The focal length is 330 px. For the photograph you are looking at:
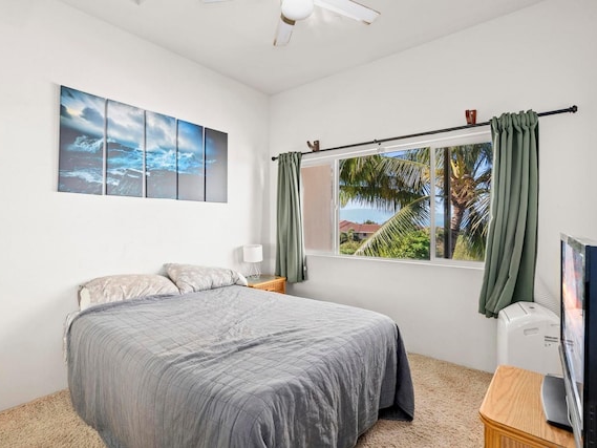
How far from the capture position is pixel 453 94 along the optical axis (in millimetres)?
2901

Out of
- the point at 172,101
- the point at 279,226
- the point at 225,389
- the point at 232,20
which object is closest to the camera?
the point at 225,389

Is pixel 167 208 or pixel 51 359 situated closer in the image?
pixel 51 359

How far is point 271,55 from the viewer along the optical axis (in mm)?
3230

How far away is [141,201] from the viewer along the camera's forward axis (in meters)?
2.89

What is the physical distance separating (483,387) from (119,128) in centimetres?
354

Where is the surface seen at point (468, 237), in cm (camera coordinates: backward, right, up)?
(-294, 150, -12)

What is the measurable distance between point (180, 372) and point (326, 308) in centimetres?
115

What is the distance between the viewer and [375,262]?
3.36 metres

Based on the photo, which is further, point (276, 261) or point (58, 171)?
point (276, 261)

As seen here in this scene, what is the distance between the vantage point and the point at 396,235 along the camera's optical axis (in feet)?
10.9

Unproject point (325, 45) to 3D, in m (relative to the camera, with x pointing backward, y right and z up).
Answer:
(-3.06, 0.25, 1.66)

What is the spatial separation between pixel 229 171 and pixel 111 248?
1.50 m

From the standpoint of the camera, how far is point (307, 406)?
1387mm

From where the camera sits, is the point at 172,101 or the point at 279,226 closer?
the point at 172,101

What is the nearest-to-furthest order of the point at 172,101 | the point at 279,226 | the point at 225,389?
the point at 225,389 → the point at 172,101 → the point at 279,226

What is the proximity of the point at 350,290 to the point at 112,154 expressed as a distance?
2.61 m

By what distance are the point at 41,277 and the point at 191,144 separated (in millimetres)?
1734

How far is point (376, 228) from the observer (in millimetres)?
3451

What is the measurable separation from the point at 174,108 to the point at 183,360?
2547 millimetres

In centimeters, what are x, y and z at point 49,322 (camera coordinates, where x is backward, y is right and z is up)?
(-236, -184, -73)

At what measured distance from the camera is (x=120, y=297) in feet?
7.70

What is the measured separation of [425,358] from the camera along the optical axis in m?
3.01
